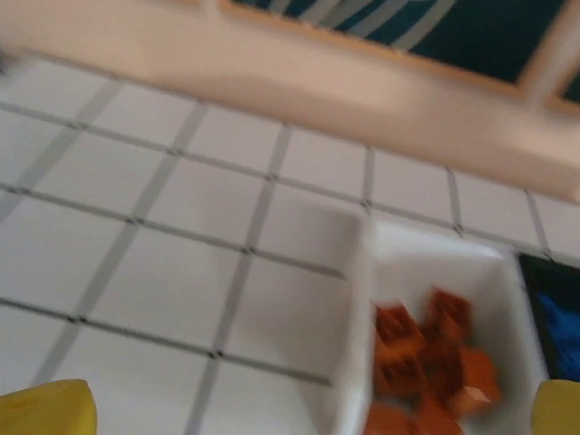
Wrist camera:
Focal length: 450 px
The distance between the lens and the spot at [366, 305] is 10.7in.
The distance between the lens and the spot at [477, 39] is 17.0in.
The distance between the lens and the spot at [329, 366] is 12.6in.
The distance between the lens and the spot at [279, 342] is 12.9in.
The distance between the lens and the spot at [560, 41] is 16.5in.
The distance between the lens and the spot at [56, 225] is 14.3in.
